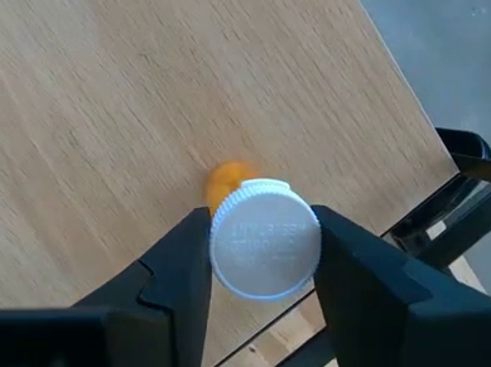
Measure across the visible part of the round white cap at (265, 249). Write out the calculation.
Real size ≈ 2.7 cm
Opposite edges: (265, 179), (265, 299)
Size in the image = 299 − 179 = 120 px
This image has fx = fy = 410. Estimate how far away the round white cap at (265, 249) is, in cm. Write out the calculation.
Distance from the camera = focal length × real size ÷ size in the image = 410 × 2.7 ÷ 120 = 9.2 cm
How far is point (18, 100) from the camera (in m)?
0.13
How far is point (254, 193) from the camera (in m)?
0.09
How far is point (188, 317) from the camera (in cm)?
7.1
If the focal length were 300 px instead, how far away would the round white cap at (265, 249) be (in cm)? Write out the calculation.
Distance from the camera = focal length × real size ÷ size in the image = 300 × 2.7 ÷ 120 = 6.8 cm
